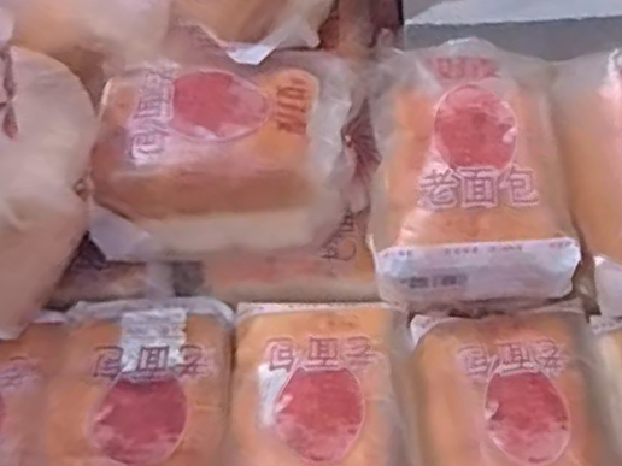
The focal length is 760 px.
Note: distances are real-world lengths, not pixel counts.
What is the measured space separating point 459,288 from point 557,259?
7.9 cm

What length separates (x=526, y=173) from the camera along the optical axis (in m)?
0.553

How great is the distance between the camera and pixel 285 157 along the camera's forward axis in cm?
57.8

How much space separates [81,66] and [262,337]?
0.261m

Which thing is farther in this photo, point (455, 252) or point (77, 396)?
point (77, 396)

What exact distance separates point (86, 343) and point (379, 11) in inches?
14.25

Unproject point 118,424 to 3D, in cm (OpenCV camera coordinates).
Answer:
(-13.6, 14.1, 62.1)

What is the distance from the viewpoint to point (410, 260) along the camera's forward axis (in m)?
0.558

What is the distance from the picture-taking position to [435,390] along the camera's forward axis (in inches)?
24.24

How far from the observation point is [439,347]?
63.0cm

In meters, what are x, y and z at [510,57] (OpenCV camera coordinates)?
(0.163, -0.145, 0.597)

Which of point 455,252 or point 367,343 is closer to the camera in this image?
point 455,252

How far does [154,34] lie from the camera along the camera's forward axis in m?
0.661

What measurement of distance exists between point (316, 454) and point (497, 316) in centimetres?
18.0

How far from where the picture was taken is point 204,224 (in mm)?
628

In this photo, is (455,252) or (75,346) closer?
(455,252)

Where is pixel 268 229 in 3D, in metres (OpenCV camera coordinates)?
(-0.031, -0.004, 0.636)

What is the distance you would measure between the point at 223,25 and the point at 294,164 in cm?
12.6

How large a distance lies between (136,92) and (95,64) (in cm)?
6.7

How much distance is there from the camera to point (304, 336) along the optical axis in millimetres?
633

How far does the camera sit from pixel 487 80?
0.581m
